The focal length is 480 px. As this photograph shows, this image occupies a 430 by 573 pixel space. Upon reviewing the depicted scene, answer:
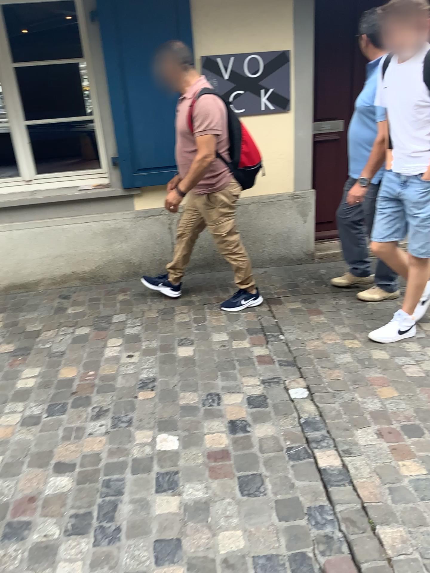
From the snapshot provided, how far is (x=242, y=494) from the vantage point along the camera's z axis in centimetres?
172

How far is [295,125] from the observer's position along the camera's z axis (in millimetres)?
3461

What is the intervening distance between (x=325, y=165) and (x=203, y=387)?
2.26 metres

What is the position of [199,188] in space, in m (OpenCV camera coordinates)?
(-0.08, -0.53, 2.75)

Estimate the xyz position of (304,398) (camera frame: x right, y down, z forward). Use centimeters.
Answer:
(42, 55, 223)

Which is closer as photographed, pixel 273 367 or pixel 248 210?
pixel 273 367

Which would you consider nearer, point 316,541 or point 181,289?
point 316,541

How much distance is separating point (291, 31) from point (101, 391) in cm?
260

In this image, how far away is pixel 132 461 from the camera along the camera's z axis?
1.91 metres

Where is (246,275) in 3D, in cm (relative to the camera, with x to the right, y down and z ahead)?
(21, -3, 305)

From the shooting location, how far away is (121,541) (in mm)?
1575

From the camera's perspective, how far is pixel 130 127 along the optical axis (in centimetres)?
311

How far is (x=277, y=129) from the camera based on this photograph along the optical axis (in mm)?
3436

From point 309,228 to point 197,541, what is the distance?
269cm

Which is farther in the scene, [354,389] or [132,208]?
[132,208]

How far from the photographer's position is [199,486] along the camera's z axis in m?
1.77

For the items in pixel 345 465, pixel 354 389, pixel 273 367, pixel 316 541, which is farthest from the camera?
pixel 273 367

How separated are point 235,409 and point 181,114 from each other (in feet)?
5.25

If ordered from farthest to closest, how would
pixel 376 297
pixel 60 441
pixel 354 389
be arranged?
pixel 376 297 > pixel 354 389 > pixel 60 441

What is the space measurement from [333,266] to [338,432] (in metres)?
1.90

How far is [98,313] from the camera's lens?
3104mm

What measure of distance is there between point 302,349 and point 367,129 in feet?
4.27

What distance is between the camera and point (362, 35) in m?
2.30
